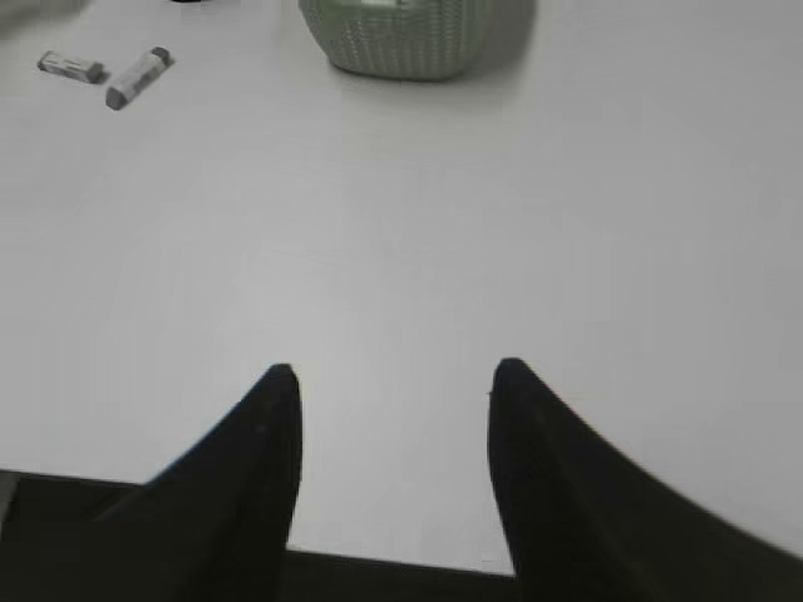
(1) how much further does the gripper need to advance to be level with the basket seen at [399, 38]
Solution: 36.2 cm from the fingertips.
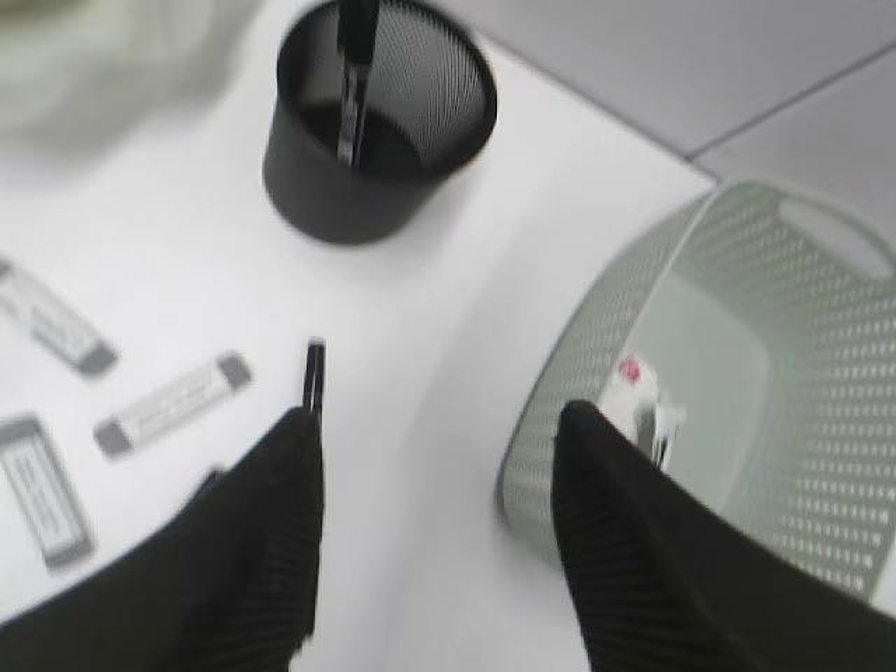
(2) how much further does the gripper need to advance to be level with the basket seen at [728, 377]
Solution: 23.3 cm from the fingertips.
